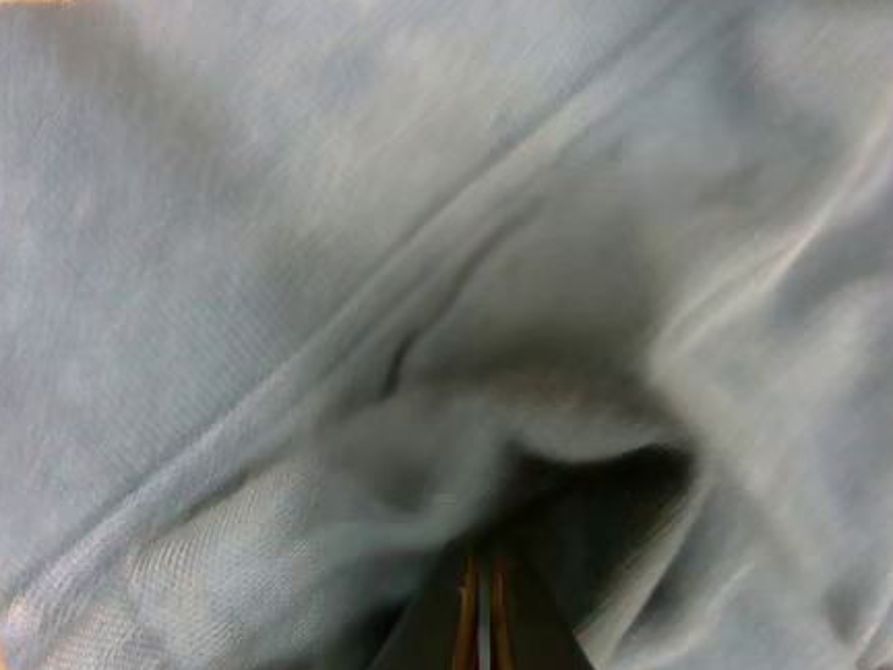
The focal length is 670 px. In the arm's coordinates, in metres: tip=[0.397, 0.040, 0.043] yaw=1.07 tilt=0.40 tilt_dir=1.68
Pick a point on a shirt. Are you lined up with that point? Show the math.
Shirt: at (451, 232)
Going straight down, the gripper lands at: (419, 459)
Error right in the picture: about 0.009 m
Error up in the picture: about 0.044 m
Picture right, in the arm's axes = (cos(yaw), sin(yaw)) = (cos(1.07), sin(1.07)) = (0.480, 0.877)
Picture up, in the arm's axes = (-sin(yaw), cos(yaw)) = (-0.877, 0.480)
Move = error right * picture right + error up * picture up = 0.009 * (0.480, 0.877) + 0.044 * (-0.877, 0.480) = (-0.034, 0.029) m
Goal = tip + move = (0.397, 0.040) + (-0.034, 0.029) = (0.363, 0.069) m
Distance to move = sqrt((-0.034)^2 + 0.029^2) = 0.045 m
Lined up (within 0.02 m)? 0.045 >= 0.02, so no
